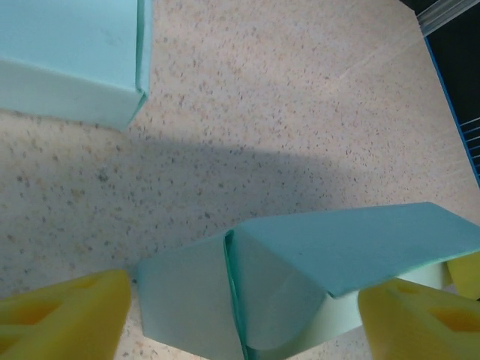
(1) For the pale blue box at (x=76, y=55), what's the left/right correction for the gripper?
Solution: 8.4 cm left.
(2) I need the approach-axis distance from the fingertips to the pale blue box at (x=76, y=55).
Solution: About 8.6 cm.
